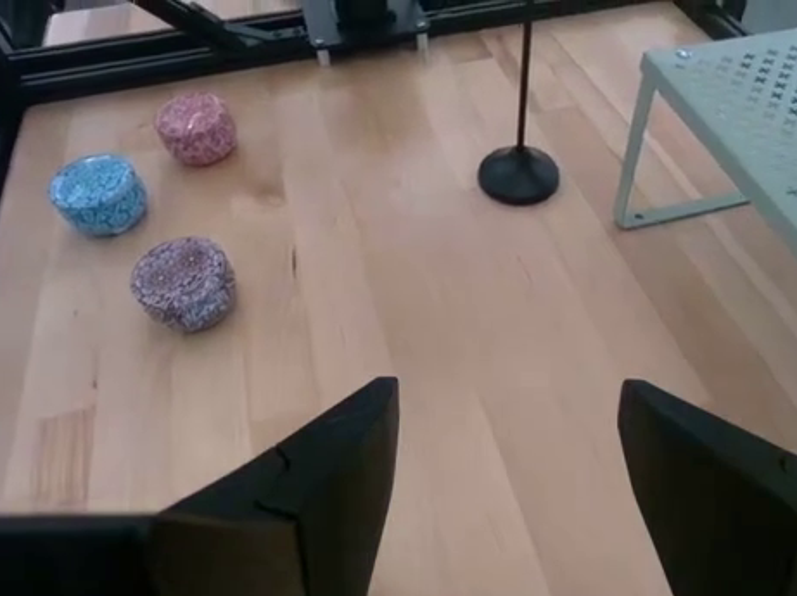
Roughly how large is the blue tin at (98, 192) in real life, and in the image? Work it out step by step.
Actual size ≈ 6.5 cm
Opposite edges: (77, 161), (124, 231)
Size in the image = √((124 − 77)² + (231 − 161)²) = 84 px
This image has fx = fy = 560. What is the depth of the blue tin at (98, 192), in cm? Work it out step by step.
Depth = focal length × actual size / size in the image = 560 × 6.5 / 84 = 43.3 cm
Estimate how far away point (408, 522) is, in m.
0.31
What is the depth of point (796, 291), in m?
0.41
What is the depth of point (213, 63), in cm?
57.6
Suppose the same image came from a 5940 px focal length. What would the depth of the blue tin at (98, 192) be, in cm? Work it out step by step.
Depth = focal length × actual size / size in the image = 5940 × 6.5 / 84 = 459.6 cm
